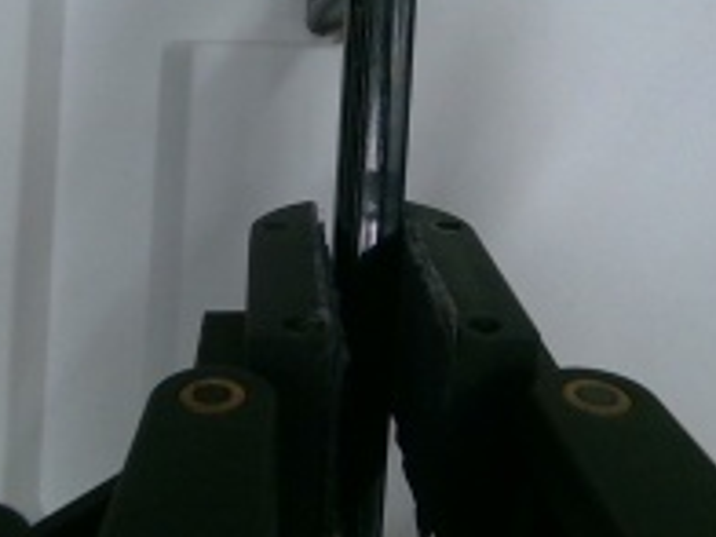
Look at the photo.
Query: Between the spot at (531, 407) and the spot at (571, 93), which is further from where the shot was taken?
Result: The spot at (571, 93) is further away.
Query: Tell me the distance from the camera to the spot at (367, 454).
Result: Depth: 8.9cm.
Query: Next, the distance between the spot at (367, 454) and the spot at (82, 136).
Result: Around 8.9cm, point to point.
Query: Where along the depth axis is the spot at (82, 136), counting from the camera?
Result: Depth: 14.4cm.
